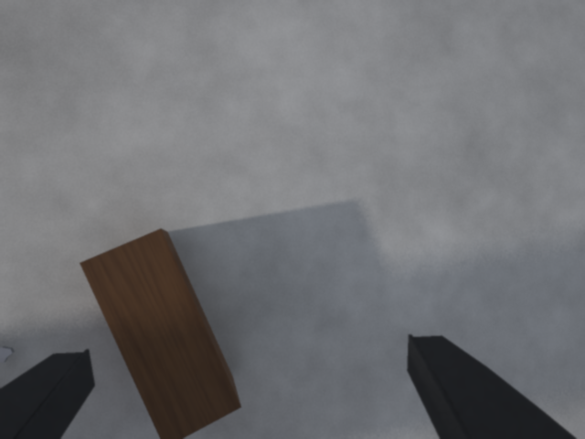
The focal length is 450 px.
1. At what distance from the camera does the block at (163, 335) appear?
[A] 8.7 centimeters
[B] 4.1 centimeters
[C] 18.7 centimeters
C
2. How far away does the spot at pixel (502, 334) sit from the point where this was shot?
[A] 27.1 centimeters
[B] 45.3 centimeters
A
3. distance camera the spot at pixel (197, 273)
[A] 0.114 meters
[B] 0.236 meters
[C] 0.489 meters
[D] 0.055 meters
B
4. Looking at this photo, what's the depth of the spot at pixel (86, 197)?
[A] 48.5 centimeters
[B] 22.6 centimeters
B
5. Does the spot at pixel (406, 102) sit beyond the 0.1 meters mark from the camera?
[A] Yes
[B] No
A
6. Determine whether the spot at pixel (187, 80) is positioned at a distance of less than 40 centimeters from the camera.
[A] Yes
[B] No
A
